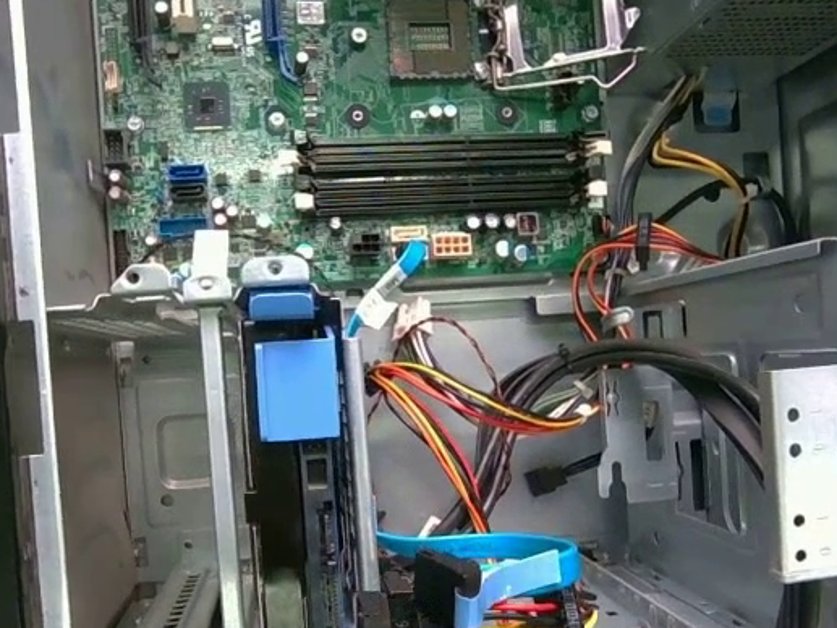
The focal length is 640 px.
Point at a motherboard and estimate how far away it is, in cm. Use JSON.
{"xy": [319, 117], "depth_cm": 31.3}
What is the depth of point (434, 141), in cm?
31.5
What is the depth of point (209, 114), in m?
0.307
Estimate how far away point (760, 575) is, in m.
0.239
